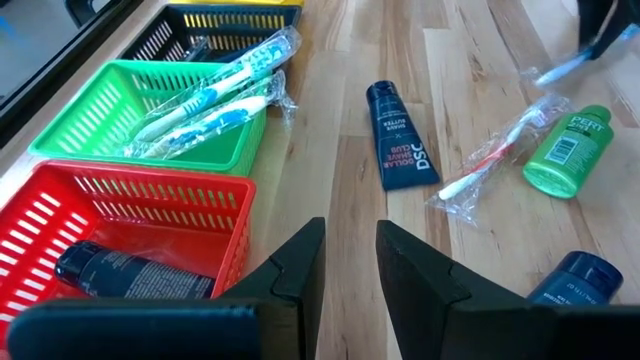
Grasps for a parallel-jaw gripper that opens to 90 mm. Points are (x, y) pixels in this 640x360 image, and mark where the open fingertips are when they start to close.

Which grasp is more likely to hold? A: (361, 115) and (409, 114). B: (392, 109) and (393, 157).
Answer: A

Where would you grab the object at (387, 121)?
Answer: [[360, 139], [427, 134]]

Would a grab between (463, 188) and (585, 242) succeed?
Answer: No

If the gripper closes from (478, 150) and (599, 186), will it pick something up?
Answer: Yes

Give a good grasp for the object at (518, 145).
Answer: [[490, 131], [597, 191]]

